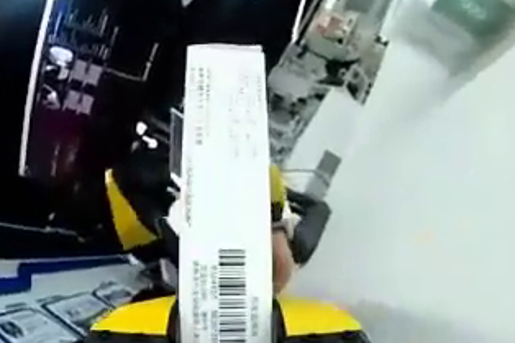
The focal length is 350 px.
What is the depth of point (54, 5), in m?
0.78
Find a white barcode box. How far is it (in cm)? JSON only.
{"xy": [227, 233], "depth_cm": 10.8}
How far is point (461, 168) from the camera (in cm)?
18.9
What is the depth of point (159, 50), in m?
0.89
